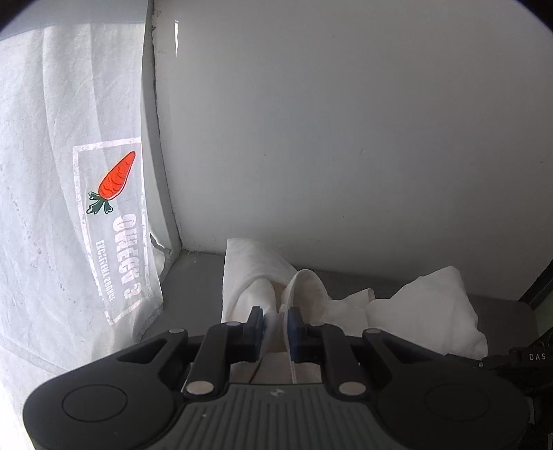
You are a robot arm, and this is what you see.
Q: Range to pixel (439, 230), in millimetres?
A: 287 mm or so.
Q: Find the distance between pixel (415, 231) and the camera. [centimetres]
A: Depth: 29.7 cm.
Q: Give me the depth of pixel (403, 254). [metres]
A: Its depth is about 0.329 m.
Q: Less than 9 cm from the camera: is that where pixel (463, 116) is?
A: no
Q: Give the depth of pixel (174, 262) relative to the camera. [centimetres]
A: I'd say 37.9 cm.
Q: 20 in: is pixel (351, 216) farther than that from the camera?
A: no
